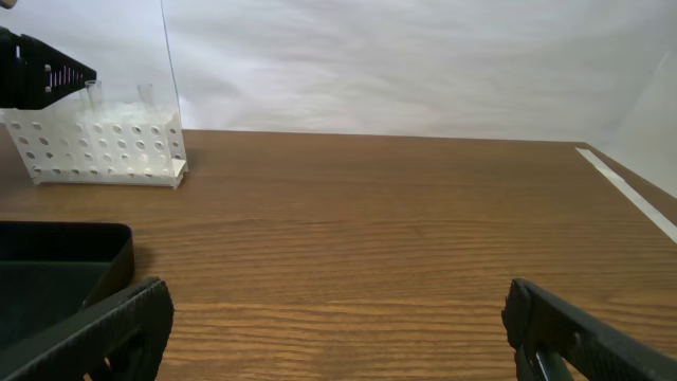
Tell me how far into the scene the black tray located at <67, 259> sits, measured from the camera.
32.9 centimeters
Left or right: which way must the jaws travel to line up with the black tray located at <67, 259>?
Left
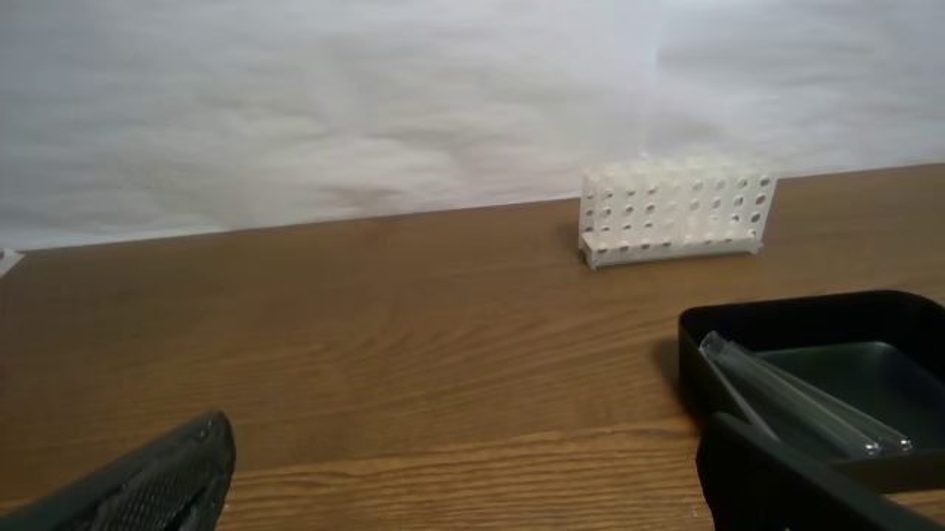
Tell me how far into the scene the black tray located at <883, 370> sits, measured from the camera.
33.8 centimeters
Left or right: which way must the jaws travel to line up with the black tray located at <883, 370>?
Right
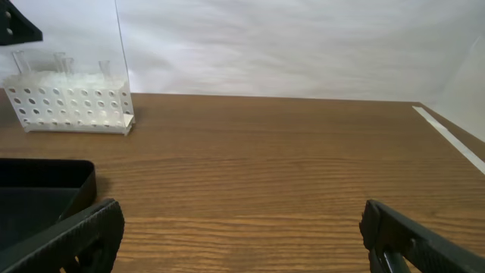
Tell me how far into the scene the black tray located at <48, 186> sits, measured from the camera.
33.1 centimeters
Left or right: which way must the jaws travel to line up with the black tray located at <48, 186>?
Left
